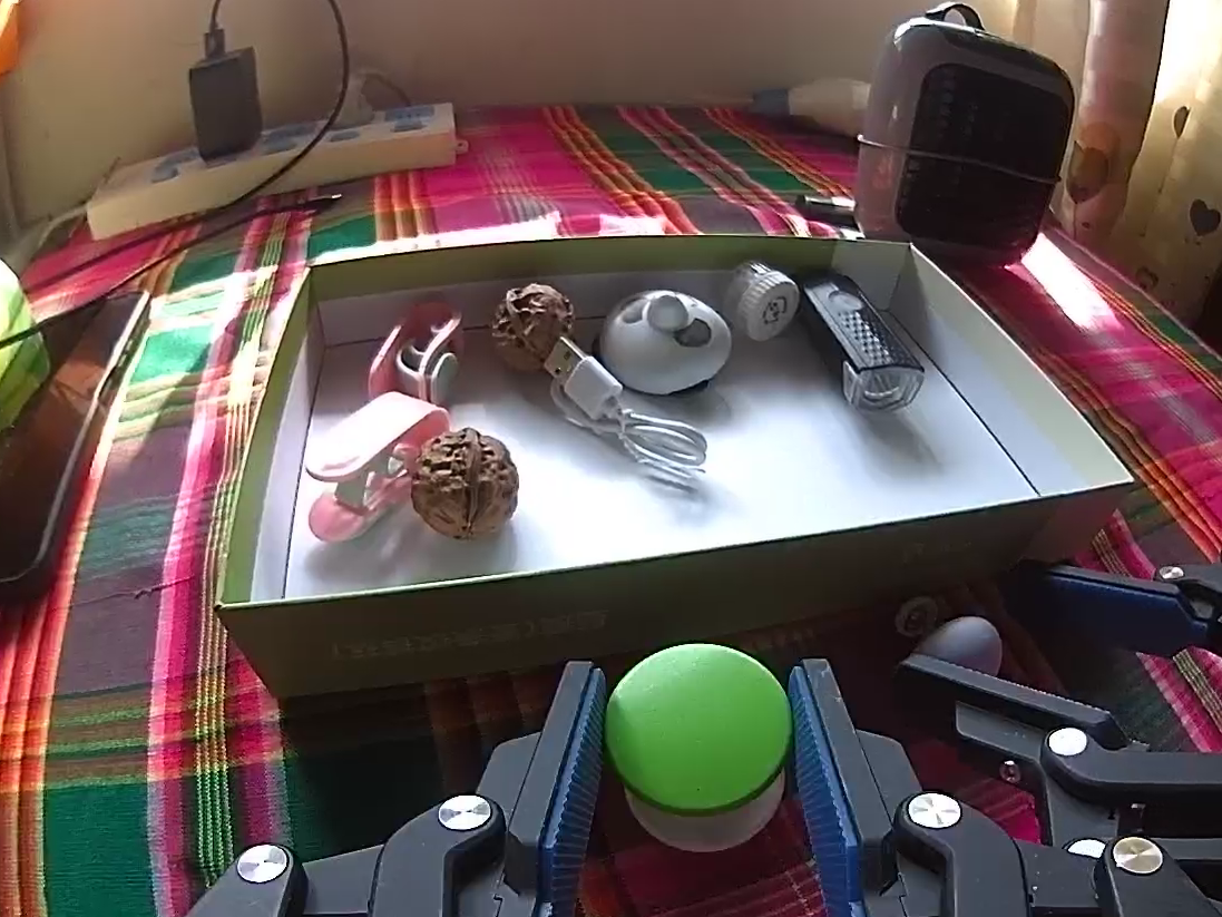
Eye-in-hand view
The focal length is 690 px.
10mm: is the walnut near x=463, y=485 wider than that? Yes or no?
yes
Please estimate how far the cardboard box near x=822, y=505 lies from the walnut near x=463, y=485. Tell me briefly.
103mm or so.
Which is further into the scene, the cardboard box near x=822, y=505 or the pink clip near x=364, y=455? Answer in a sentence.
The cardboard box is farther.
